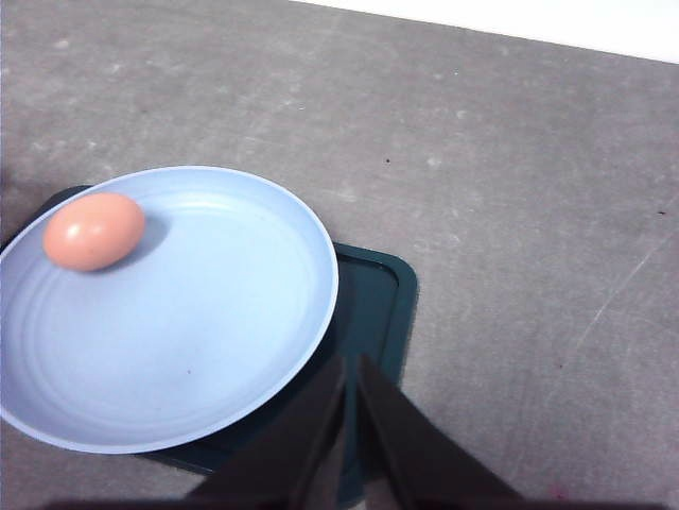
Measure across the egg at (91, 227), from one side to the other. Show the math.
True size: about 4.3 cm
Edge pixels: (77, 199), (110, 264)
Size in pixels = sqrt((110 - 77)^2 + (264 - 199)^2) = 73 px
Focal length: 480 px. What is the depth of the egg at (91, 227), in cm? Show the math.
Depth = focal length * true size / size in pixels = 480 * 4.3 / 73 = 28.3 cm
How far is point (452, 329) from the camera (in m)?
0.303
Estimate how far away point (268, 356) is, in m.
0.271
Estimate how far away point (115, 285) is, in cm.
30.0
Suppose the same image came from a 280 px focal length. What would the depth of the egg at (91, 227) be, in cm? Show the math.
Depth = focal length * true size / size in pixels = 280 * 4.3 / 73 = 16.5 cm
